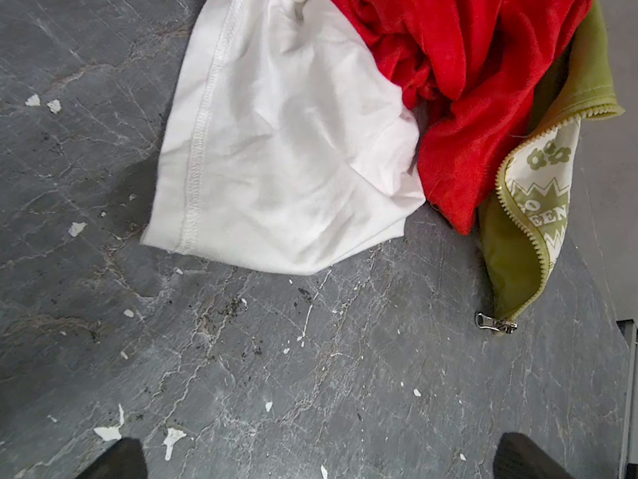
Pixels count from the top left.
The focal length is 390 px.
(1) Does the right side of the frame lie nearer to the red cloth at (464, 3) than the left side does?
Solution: yes
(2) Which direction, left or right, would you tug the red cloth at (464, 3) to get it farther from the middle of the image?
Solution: right
